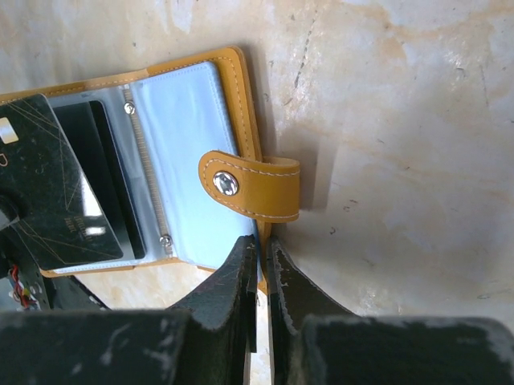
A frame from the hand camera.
Question: remaining fingertip advance to the black card at (14, 142) in mm?
Answer: 44 millimeters

Question: Give me the side offset to the black card at (14, 142), measured from the fingertips. Answer in mm.
Answer: left 118 millimeters

